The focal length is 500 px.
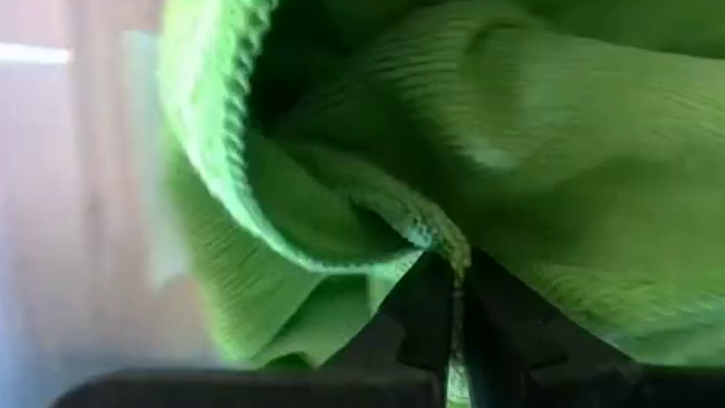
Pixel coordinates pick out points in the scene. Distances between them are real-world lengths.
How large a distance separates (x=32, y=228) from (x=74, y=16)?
0.101 m

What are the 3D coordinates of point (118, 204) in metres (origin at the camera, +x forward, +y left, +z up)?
(0.242, 0.113, 0.000)

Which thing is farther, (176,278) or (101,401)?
(176,278)

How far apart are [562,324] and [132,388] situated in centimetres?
5.4

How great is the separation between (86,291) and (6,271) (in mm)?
38

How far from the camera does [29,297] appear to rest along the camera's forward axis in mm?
257

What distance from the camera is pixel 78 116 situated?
0.234 meters

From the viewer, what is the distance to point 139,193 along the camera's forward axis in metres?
0.240

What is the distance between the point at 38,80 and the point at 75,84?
0.64 inches

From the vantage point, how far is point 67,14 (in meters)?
0.224

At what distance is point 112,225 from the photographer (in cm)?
24.4

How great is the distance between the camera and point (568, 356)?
0.195 ft

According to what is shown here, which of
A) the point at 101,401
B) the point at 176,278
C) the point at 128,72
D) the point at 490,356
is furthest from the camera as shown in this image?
the point at 176,278

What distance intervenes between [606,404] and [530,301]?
36 mm

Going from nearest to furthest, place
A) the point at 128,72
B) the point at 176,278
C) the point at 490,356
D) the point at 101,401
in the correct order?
the point at 101,401 → the point at 490,356 → the point at 128,72 → the point at 176,278

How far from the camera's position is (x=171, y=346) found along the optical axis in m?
0.256

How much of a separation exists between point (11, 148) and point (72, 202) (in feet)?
0.115

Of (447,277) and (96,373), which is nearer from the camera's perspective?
(447,277)

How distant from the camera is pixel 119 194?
0.790 feet

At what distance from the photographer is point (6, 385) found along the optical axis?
0.883ft

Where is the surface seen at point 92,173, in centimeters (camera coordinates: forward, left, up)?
(23.9, 12.4, 1.4)

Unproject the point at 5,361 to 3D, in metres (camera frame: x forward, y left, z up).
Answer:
(0.266, 0.177, -0.078)

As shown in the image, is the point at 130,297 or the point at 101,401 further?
the point at 130,297
